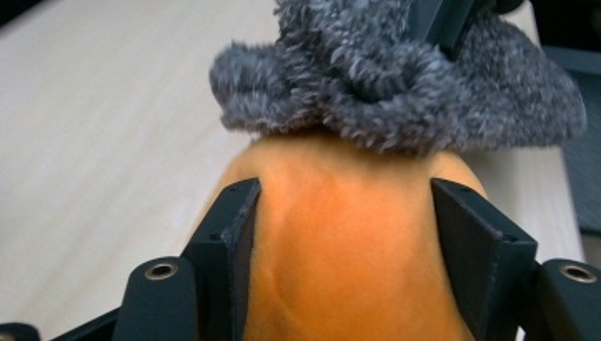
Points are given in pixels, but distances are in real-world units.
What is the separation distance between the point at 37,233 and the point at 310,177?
0.757 ft

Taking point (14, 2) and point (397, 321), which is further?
point (14, 2)

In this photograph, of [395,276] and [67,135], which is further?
[67,135]

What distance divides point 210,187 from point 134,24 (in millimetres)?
292

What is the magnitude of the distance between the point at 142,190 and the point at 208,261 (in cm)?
20.4

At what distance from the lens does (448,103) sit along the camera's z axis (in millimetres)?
99

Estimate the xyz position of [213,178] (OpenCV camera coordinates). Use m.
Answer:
(-0.059, 0.006, 0.251)

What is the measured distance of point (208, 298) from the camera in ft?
0.233

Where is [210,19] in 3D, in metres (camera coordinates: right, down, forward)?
(-0.100, -0.170, 0.414)

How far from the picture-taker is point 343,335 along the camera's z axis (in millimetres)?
76

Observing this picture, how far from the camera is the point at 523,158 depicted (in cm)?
22.8

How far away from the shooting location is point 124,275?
21.0 centimetres

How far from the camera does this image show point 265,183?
0.097 m

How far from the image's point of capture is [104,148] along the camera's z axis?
287 millimetres

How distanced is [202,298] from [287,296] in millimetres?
20

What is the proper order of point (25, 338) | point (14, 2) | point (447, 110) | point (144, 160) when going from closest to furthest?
point (25, 338), point (447, 110), point (144, 160), point (14, 2)

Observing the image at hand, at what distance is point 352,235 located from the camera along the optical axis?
3.28 inches

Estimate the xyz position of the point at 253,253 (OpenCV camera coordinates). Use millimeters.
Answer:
(-11, 20, 87)

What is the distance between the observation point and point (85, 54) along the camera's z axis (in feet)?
1.302

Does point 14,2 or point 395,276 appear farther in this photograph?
point 14,2

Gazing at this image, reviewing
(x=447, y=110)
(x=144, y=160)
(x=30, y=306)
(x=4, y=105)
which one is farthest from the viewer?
(x=4, y=105)

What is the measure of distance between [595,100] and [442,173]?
56.14 inches

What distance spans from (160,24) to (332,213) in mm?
416
